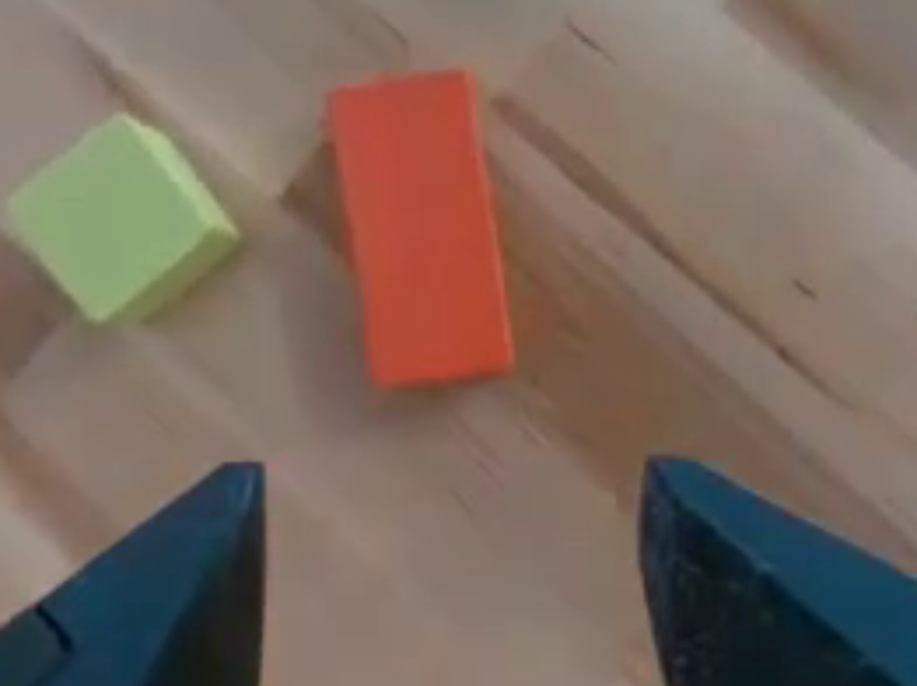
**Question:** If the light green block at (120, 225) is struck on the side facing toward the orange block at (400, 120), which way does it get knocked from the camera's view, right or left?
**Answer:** left

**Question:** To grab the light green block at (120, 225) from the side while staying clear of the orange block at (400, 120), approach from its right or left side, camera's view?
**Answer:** left

